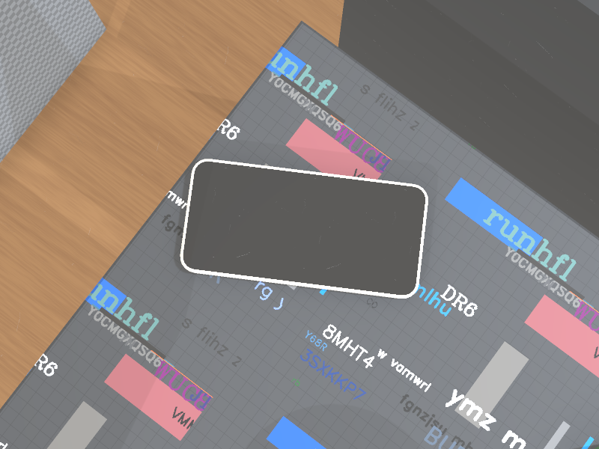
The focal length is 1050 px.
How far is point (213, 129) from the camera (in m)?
1.451
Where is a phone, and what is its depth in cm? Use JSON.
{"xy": [304, 228], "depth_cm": 69.1}
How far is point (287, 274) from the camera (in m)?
0.688
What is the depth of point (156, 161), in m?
1.446
